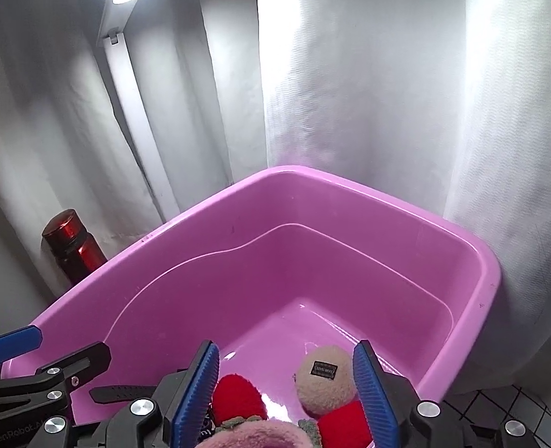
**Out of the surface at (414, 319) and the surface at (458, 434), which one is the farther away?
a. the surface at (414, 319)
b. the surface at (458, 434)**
a. the surface at (414, 319)

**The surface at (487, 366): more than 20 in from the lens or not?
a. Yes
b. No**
b. No

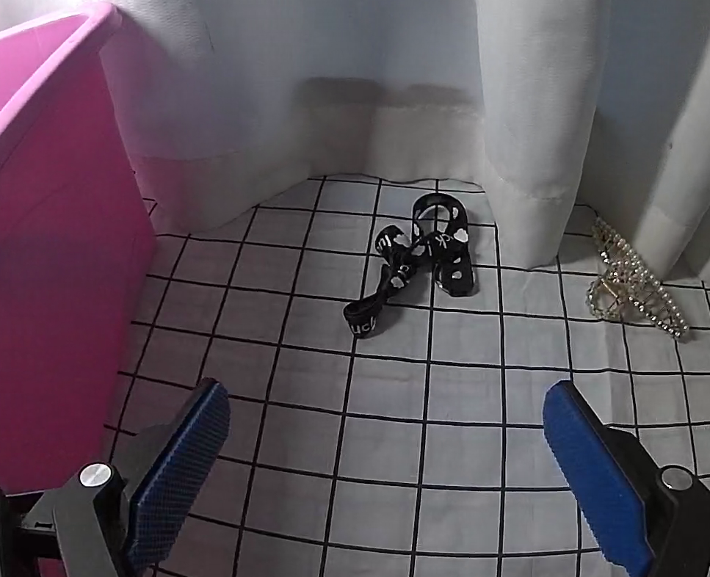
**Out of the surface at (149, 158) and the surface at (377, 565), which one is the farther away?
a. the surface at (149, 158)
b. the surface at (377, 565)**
a. the surface at (149, 158)

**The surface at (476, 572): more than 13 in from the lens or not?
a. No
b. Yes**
a. No

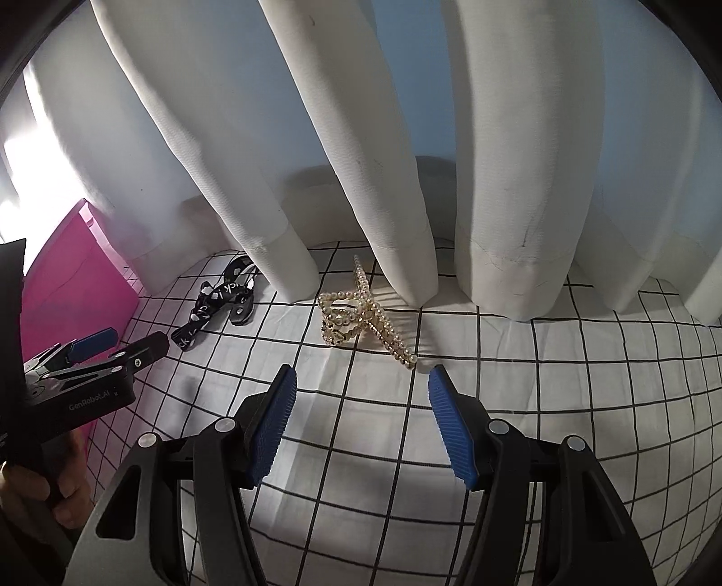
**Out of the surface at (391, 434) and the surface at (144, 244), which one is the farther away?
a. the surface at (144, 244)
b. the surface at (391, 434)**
a. the surface at (144, 244)

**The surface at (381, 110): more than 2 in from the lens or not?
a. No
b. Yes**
b. Yes

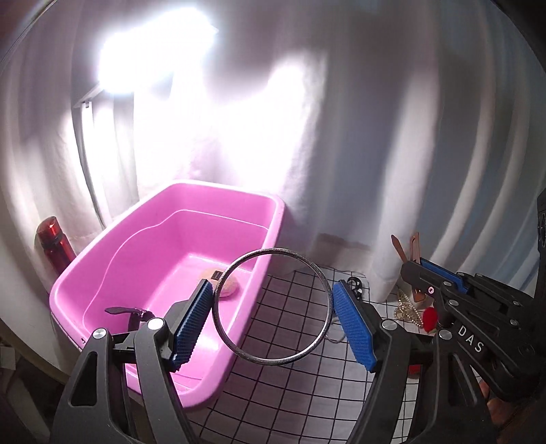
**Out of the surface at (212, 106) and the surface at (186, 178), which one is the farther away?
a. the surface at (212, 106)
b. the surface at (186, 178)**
b. the surface at (186, 178)

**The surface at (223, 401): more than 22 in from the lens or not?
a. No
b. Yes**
a. No

